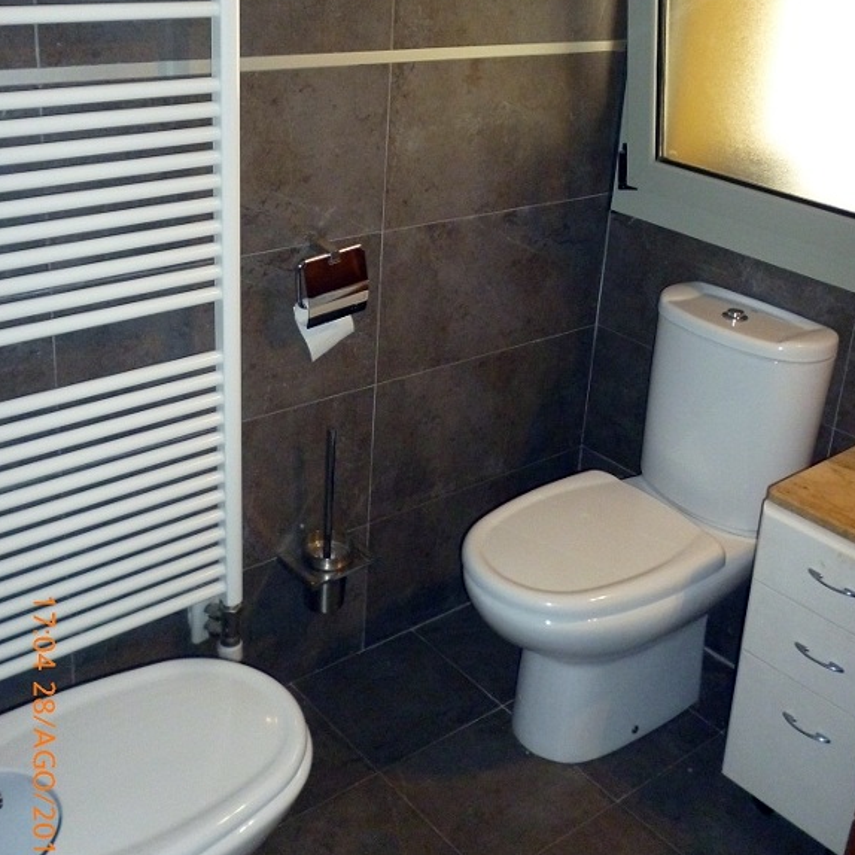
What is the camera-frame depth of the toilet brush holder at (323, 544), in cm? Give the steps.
Edges: (334, 429), (321, 615)
Real span across the view ≈ 34.6 cm
Apparent span = √((334 - 321)² + (615 - 429)²) = 186 px
Focal length ≈ 1090 px
Depth = focal length × real span / apparent span = 1090 × 34.6 / 186 = 202.8 cm
